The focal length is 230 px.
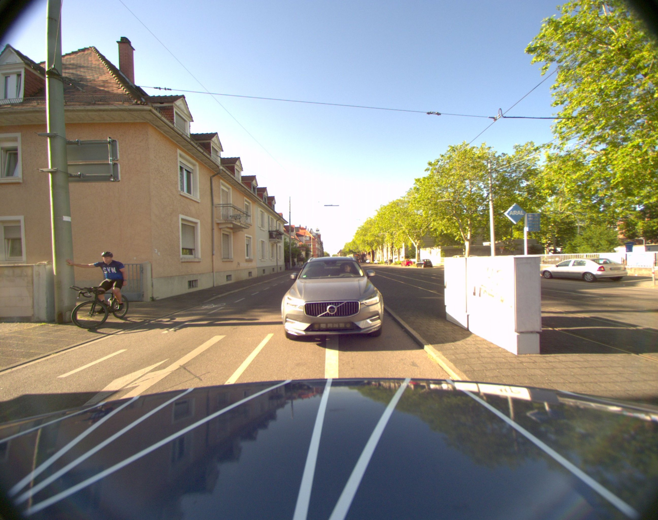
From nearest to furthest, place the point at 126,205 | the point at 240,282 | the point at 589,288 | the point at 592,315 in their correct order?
the point at 592,315 < the point at 126,205 < the point at 589,288 < the point at 240,282

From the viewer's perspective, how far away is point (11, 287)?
579 centimetres

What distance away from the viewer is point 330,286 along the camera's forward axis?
4.94 m

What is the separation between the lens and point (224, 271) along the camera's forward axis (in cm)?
1546

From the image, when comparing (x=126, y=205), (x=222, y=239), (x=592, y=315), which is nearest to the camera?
(x=592, y=315)

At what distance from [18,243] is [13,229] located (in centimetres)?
67

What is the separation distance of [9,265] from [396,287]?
54.3 ft

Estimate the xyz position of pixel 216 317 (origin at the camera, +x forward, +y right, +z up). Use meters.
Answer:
(7.38, -3.65, -1.74)

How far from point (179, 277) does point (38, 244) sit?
503 cm

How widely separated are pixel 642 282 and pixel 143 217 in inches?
978

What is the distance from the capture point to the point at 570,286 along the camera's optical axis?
1219 cm

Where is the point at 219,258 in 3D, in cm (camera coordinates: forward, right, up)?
(1496, -716, 25)

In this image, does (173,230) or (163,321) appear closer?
(163,321)

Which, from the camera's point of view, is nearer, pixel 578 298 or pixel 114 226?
pixel 578 298

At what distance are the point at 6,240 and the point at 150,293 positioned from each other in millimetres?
6479

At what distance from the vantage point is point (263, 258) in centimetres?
2505

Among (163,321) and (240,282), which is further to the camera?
(240,282)

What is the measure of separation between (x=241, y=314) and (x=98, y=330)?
134 inches

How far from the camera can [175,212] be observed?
10.8 m

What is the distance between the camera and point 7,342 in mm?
4924

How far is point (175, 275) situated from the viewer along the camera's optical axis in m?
10.7

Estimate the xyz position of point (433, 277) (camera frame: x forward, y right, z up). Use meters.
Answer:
(16.95, 7.60, -1.13)

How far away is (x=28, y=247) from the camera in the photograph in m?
9.26
